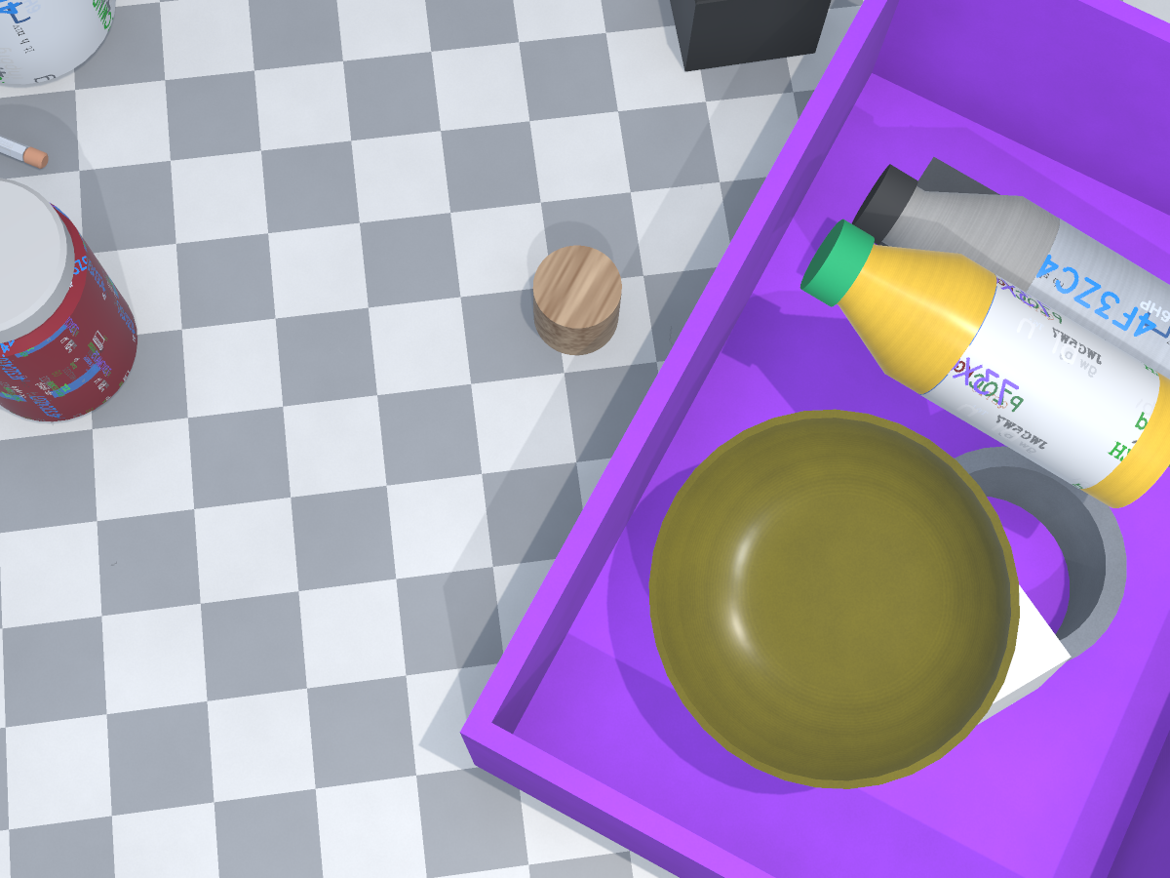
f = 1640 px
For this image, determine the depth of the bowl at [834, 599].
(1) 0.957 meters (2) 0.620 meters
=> 2
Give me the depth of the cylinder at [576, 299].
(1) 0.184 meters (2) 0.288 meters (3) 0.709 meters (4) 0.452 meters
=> 3
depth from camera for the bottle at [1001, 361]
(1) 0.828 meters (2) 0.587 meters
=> 2
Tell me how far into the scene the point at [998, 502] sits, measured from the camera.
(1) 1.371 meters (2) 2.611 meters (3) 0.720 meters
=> 3
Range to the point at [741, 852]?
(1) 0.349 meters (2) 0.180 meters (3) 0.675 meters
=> 3
